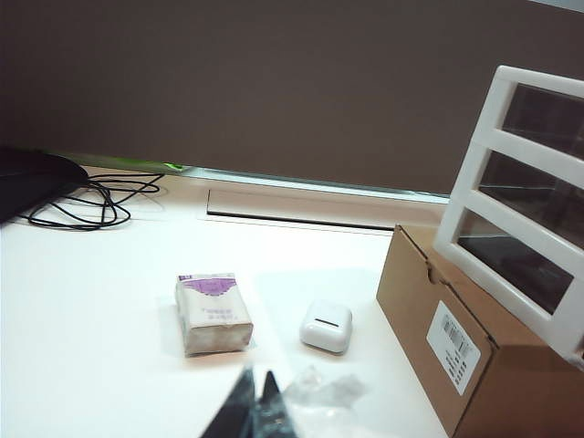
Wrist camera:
How far from the camera would you say point 140,148 is, in centimeters? Digits only. 62.7
quick q: point 375,203 farther from cam than point 488,117? Answer yes or no. Yes
Along the viewing direction, how far away is point 82,209, in centimeters? Digits only. 52.3
Please tell me the depth of point 189,179 as seen from the camera. In centimeters, please. Digits only. 67.3
Find the distance between point 226,240 and the camera. In centimeters, please. Digits only. 51.1
Distance of point 220,120 from the lens, in centimeters? Digits only. 62.2
Q: distance between point 488,117 and point 82,209, in centimeters? Digits only. 46.9
